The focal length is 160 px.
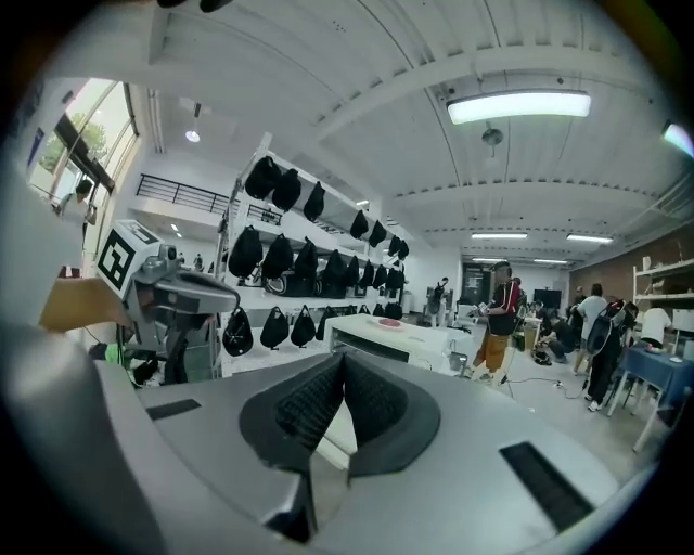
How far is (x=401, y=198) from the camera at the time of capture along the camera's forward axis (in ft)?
9.613

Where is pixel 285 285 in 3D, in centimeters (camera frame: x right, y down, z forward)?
(-41.6, 7.6, 107.0)

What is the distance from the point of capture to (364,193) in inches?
98.08

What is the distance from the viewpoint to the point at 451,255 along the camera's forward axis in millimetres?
4776

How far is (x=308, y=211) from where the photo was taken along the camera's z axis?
3.287 feet

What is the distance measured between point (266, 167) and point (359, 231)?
0.862m

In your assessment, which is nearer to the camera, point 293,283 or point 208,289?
point 208,289

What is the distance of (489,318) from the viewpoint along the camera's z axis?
164.7cm

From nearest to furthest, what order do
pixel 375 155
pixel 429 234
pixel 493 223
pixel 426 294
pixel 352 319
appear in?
pixel 352 319
pixel 375 155
pixel 493 223
pixel 429 234
pixel 426 294

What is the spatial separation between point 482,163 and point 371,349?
2.649 meters

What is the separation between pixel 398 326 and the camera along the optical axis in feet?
1.944

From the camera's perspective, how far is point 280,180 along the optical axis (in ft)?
2.657

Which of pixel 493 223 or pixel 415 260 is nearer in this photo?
pixel 493 223

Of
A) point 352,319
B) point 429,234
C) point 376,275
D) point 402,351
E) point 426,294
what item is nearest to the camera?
point 402,351

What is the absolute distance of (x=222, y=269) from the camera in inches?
43.68

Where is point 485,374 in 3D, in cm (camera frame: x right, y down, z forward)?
(188.9, 137.3, 164.2)

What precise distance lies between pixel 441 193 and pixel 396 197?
0.876 meters

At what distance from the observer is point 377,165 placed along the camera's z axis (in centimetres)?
216.2

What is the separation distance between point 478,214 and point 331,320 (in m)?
3.891

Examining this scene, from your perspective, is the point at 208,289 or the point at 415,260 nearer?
the point at 208,289

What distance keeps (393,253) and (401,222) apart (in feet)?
5.930

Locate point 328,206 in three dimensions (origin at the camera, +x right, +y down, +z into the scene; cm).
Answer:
(-17.4, -61.4, 141.3)

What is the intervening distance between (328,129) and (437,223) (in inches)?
138.12
